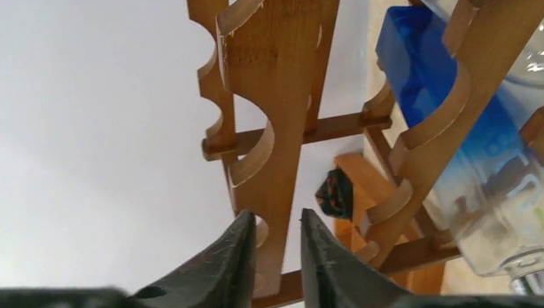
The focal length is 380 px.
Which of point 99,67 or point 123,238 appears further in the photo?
point 123,238

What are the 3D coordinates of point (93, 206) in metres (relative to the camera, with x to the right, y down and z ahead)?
(-0.281, 0.083, 0.612)

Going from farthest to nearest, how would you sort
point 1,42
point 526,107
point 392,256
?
point 1,42 > point 392,256 > point 526,107

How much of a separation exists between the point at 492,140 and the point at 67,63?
511 mm

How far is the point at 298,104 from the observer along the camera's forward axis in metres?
0.176

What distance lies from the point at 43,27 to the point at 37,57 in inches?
1.53

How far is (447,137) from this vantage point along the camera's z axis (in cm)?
23.0

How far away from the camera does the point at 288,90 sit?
0.168 m

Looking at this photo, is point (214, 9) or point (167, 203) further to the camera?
point (167, 203)

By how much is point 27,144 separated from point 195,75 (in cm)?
25.3

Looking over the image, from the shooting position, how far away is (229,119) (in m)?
0.478

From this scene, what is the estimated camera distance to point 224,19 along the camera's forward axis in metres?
0.146

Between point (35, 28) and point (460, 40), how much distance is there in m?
0.511

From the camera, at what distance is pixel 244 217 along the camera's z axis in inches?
5.15

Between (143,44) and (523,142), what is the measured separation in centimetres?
46.7

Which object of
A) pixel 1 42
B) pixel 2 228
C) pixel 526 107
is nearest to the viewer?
pixel 526 107

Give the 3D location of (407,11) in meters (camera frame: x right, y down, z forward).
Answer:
(0.145, -0.152, 0.406)

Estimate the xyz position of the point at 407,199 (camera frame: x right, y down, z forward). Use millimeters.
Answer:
(104, 35, 288)

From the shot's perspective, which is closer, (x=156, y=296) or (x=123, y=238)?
(x=156, y=296)

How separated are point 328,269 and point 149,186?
22.64 inches

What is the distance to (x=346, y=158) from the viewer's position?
662mm

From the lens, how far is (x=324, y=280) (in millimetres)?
82

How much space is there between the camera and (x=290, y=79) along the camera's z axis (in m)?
0.163
